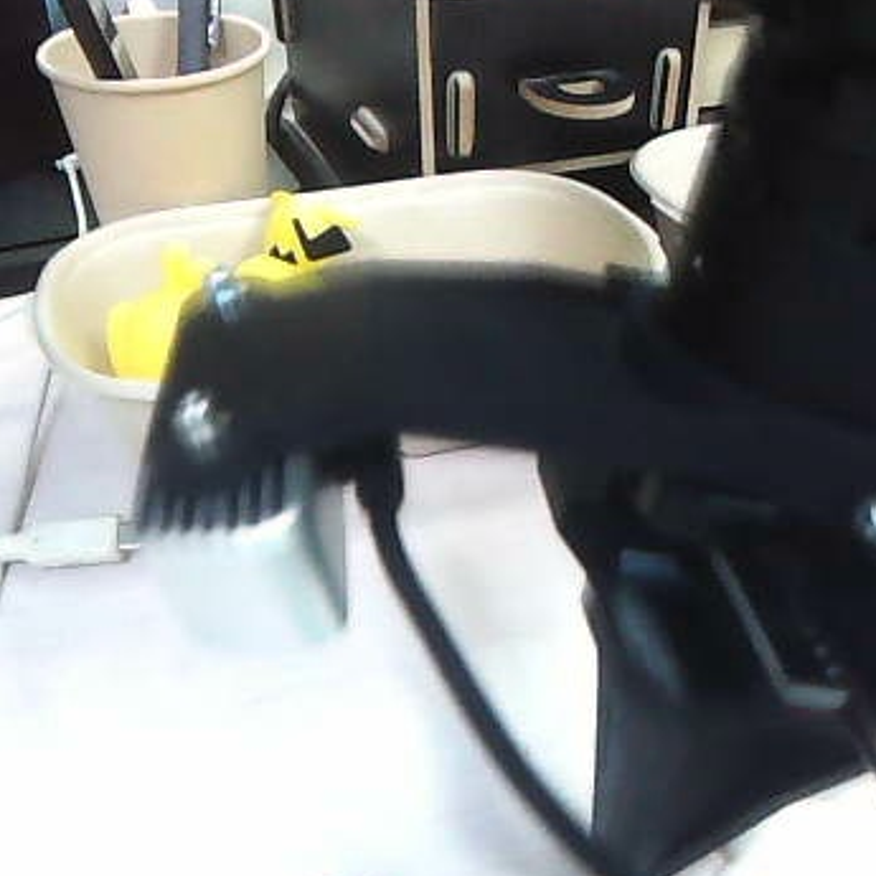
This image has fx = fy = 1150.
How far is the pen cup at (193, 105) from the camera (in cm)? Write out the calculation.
Physical size ≈ 6.3 cm
Edges: (66, 127), (263, 93)
Apparent size = √((263 − 66)² + (127 − 93)²) = 200 px
Depth = focal length × physical size / apparent size = 1150 × 6.3 / 200 = 36.2 cm
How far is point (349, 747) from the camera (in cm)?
26.2
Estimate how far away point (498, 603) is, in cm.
29.9
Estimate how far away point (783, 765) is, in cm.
19.4
